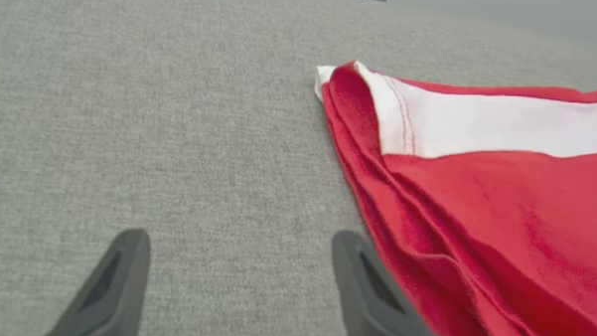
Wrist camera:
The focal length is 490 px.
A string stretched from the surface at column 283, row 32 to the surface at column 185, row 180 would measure 130 millimeters.
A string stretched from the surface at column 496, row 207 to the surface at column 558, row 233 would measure 21 millimeters.
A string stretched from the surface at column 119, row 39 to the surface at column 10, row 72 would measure 53 millimeters.
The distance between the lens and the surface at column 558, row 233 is 165 millimeters.
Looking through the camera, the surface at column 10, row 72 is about 180 millimeters away.
